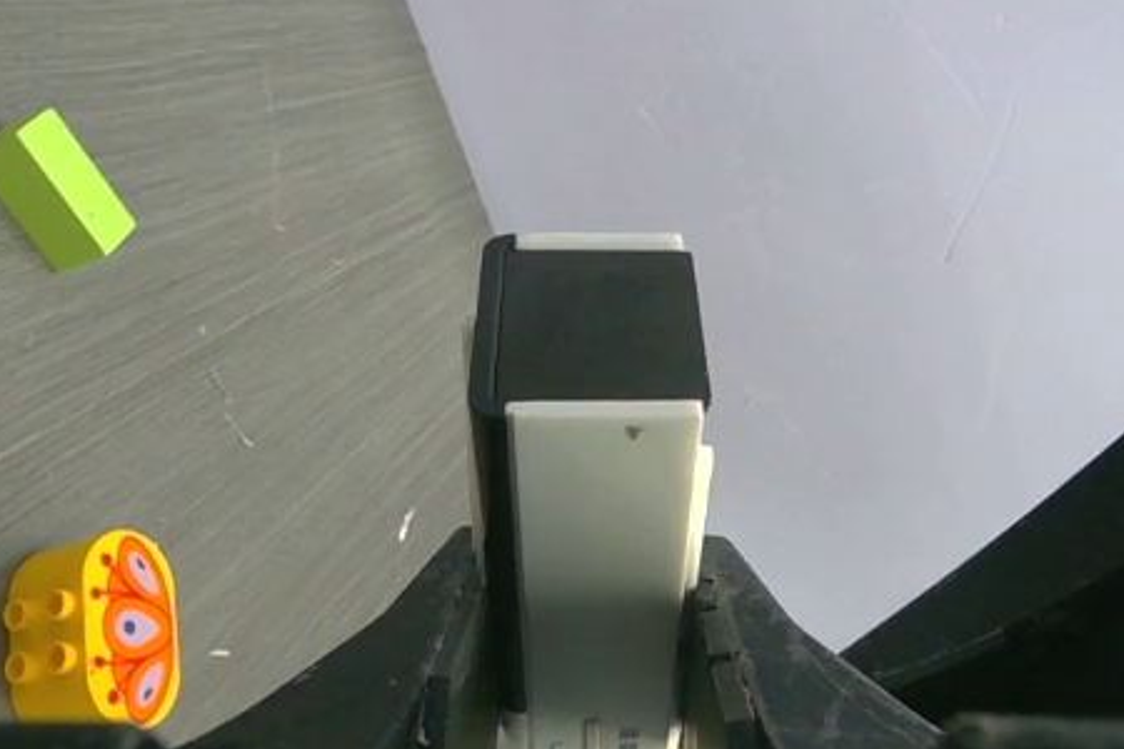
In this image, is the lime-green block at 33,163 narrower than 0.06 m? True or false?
True.
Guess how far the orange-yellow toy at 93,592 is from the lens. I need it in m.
About 0.330 m from the camera.
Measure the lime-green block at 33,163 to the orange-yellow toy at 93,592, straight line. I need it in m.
My estimate is 0.149 m.
